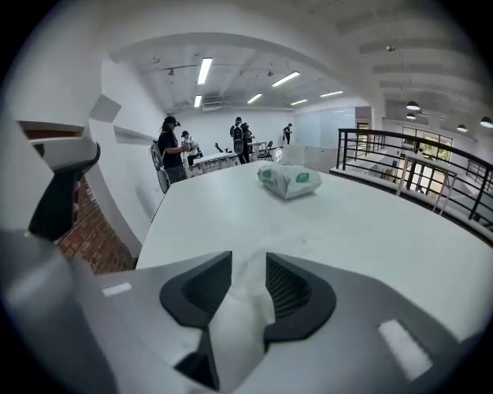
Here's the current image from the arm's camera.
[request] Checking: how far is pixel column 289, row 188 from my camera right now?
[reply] 0.24 metres
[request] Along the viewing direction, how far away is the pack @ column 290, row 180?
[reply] 0.24 metres
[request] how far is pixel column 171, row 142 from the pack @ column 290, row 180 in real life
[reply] 1.77 metres
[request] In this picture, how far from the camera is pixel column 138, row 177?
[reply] 1.46 metres
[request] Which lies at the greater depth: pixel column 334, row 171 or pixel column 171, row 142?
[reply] pixel column 334, row 171
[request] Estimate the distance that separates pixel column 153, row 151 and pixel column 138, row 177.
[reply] 0.50 metres
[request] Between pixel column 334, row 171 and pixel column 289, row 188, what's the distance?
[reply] 2.52 metres
